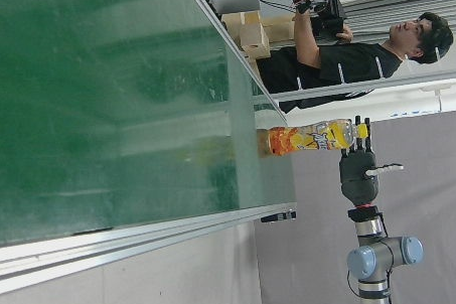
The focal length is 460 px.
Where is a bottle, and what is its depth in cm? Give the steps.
Position in the image: (300, 141)
Edges: (316, 124), (318, 149)
Size in pixels = sqrt((318 - 316)^2 + (149 - 124)^2) = 25 px
Physical size: about 6.3 cm
Distance from the camera = focal length * physical size / size in pixels = 460 * 6.3 / 25 = 115.9 cm
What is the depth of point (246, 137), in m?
0.775
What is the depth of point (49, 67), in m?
0.225
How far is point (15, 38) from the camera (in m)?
0.202
